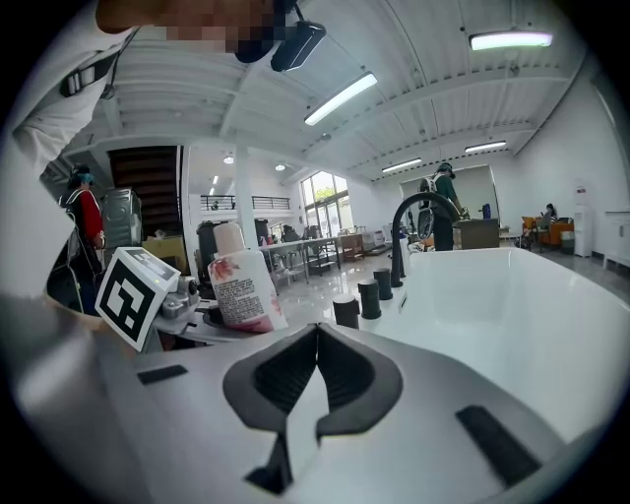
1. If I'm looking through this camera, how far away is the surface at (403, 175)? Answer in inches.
184.3 inches.
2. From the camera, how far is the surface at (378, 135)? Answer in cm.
275.2 centimeters.
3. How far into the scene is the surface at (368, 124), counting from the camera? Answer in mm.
2145 millimeters.
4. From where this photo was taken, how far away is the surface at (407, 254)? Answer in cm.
61.9 centimeters.
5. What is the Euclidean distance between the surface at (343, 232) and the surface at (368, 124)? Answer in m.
3.610 meters.
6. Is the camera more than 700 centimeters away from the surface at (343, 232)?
No.
